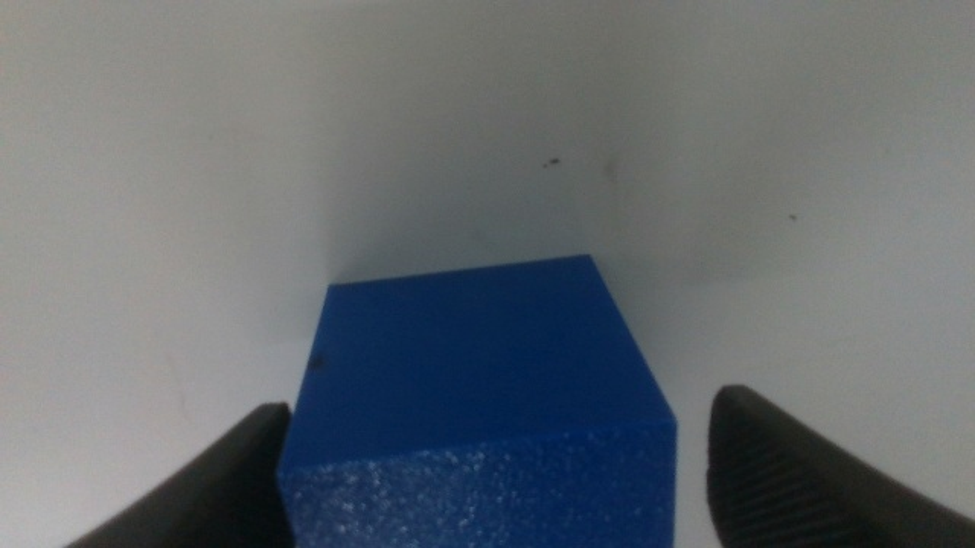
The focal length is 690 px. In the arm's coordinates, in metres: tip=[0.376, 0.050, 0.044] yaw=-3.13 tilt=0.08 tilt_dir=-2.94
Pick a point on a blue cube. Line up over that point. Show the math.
Blue cube: at (479, 373)
Where the gripper would land: (516, 442)
Error right in the picture ≈ -0.007 m
Error up in the picture ≈ 0.019 m
Picture right, in the arm's axes = (cos(yaw), sin(yaw)) = (cos(-3.13), sin(-3.13)) = (-1.000, -0.012)
Picture up, in the arm's axes = (-sin(yaw), cos(yaw)) = (0.012, -1.000)
Move = error right × picture right + error up × picture up = -0.007 × (-1.000, -0.012) + 0.019 × (0.012, -1.000) = (0.007, -0.019) m
Target = tip + move = (0.376, 0.050) + (0.007, -0.019) = (0.383, 0.031) m
Distance to move = √(0.007² + (-0.019)²) = 0.02025 m
Lined up to begin with (within 0.02 m)? 0.02025 ≥ 0.02, so no
